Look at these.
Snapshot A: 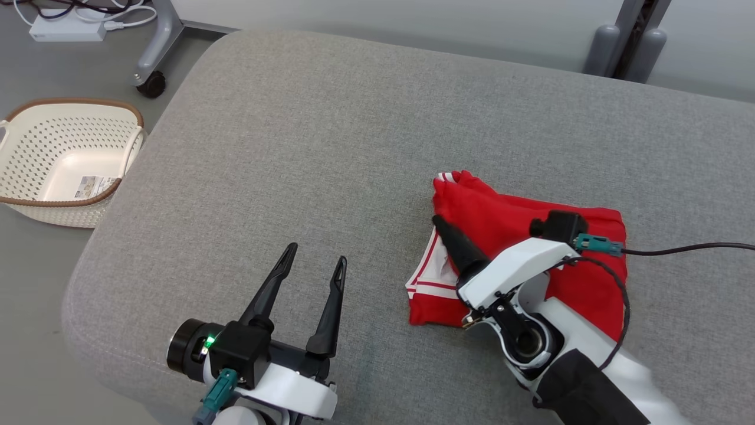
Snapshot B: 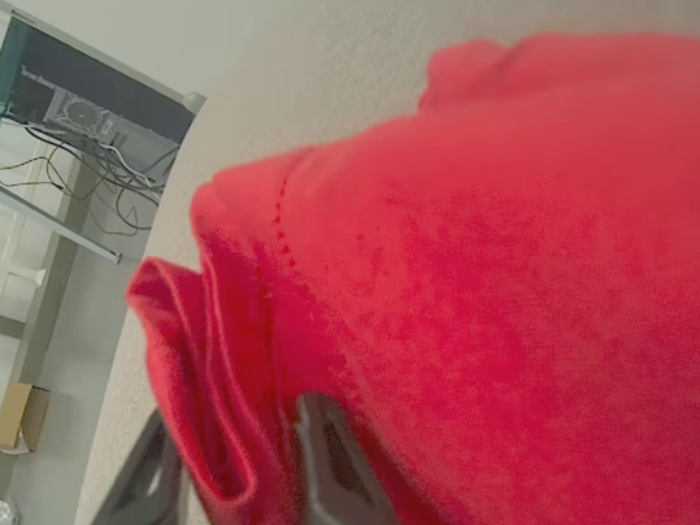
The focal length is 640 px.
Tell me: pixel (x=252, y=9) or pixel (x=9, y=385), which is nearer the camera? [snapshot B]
pixel (x=252, y=9)
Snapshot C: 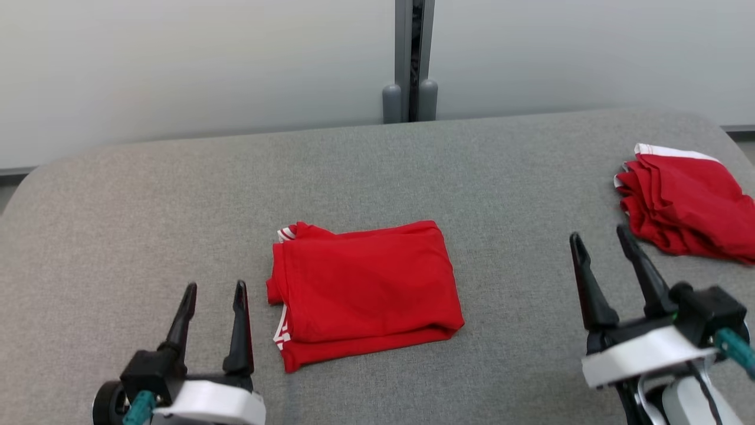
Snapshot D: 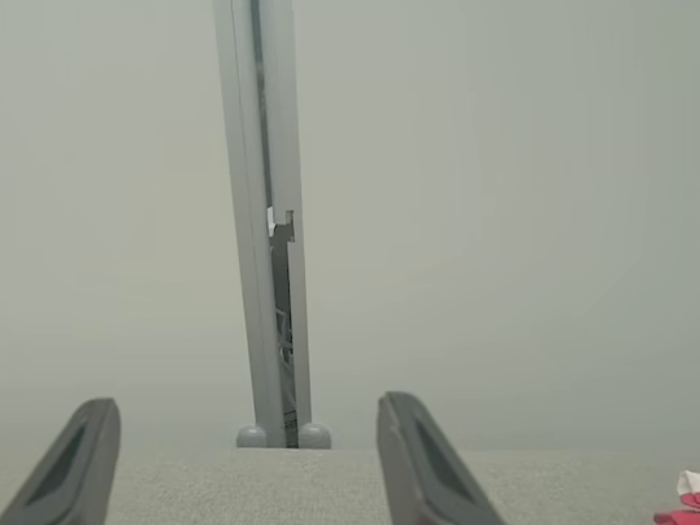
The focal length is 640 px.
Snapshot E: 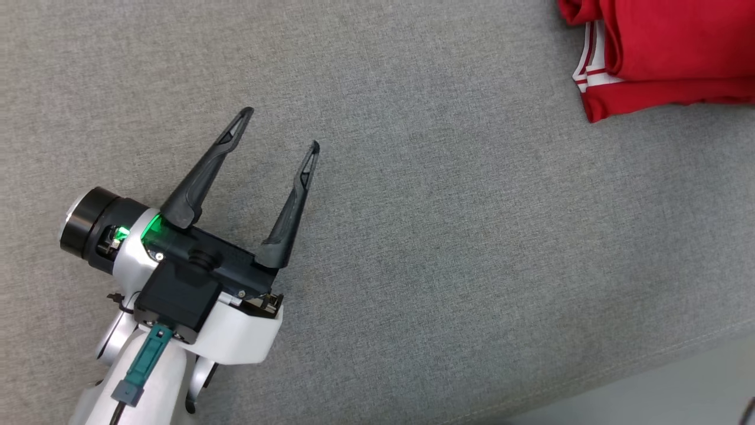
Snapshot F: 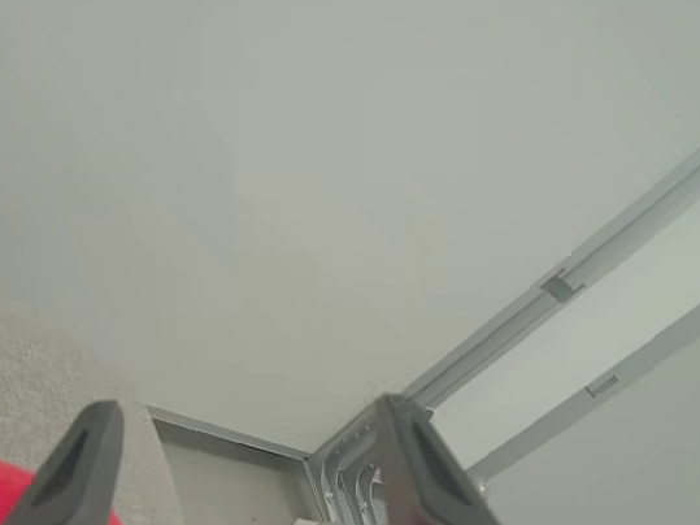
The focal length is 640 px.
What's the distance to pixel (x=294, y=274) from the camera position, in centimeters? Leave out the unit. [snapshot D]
72
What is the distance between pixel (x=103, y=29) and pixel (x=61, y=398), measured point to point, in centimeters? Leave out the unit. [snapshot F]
31
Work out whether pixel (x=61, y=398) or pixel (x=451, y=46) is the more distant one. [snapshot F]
pixel (x=451, y=46)
